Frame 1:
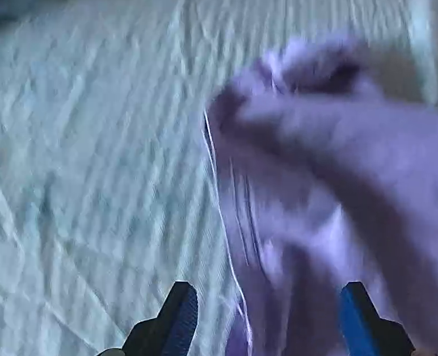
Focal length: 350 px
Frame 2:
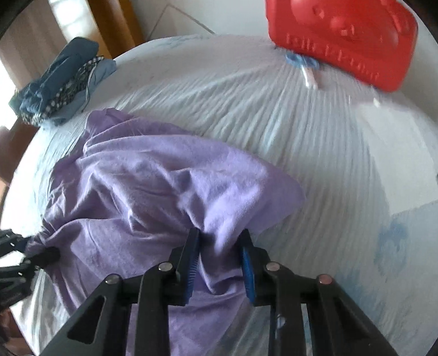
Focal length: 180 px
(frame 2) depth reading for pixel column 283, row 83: 208 millimetres
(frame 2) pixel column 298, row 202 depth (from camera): 124 millimetres
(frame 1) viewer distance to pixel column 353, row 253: 164 millimetres
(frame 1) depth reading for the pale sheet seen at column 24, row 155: 218 millimetres
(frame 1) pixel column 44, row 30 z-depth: 272 millimetres
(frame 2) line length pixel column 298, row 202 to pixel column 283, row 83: 175 millimetres
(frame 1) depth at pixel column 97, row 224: 195 millimetres
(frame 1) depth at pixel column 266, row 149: 193 millimetres
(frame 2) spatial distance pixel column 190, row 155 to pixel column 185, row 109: 76 millimetres
